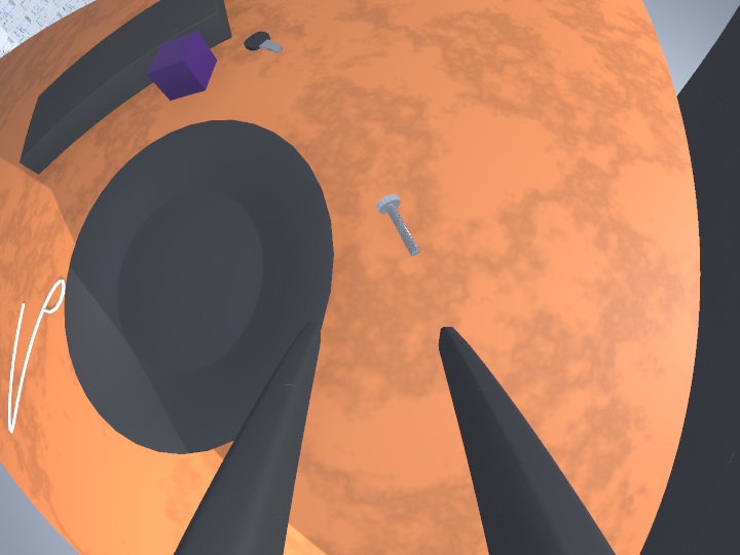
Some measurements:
From the look of it, the box at (113, 74) is 8.5 inches from the camera.
The actual distance between the box at (113, 74) and the key at (261, 42) is close to 5.4 inches.
The distance between the lens and the plate at (196, 283) is 7.1 inches.
Of the bolt at (391, 209) and the block at (183, 66), the one in front from the camera's view is the bolt.
Point (54, 243) appears at a camera distance of 8.5 inches.
The picture puts the key at (261, 42) at a depth of 8.9 inches.
From where the picture was taken, point (417, 16) is about 8.5 inches away.
The depth of point (179, 363) is 6.7 inches.
